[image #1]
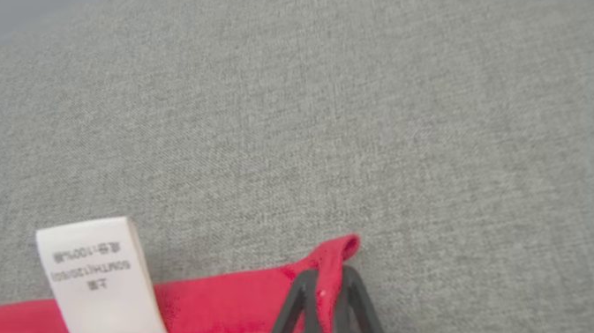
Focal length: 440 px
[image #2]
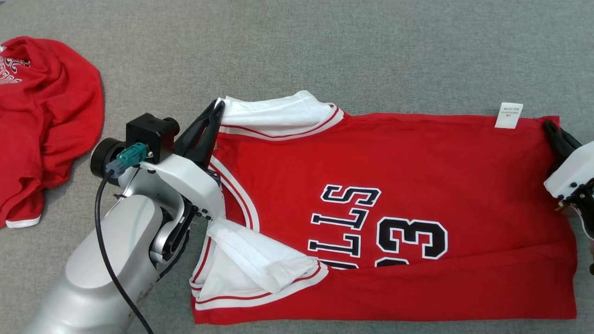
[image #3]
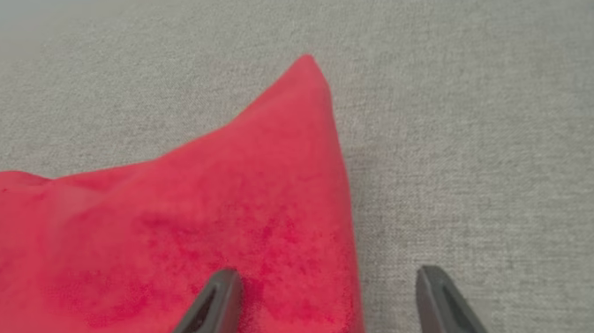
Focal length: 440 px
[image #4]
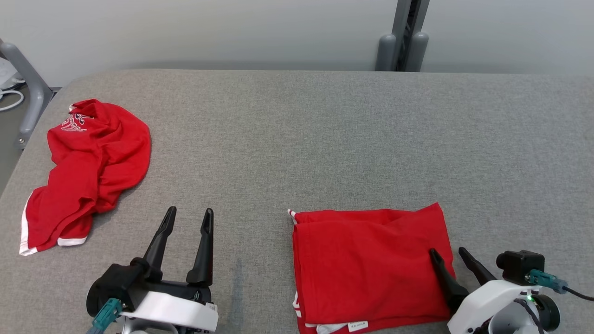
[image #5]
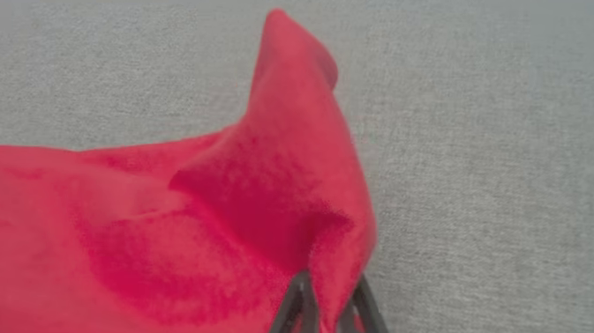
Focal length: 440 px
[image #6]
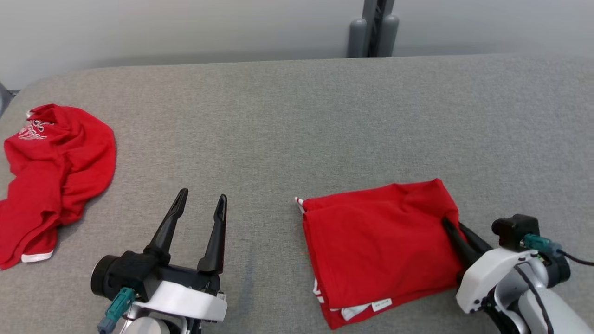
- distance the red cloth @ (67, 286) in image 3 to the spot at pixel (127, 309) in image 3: 0.9 in
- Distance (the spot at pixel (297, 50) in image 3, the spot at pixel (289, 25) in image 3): 1.0 in
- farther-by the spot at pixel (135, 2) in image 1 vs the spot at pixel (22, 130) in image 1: 1.6 in
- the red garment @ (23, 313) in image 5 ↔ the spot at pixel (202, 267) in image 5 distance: 1.9 in
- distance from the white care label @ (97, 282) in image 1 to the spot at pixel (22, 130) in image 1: 4.5 in
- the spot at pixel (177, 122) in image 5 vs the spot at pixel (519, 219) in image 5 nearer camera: the spot at pixel (519, 219) in image 5
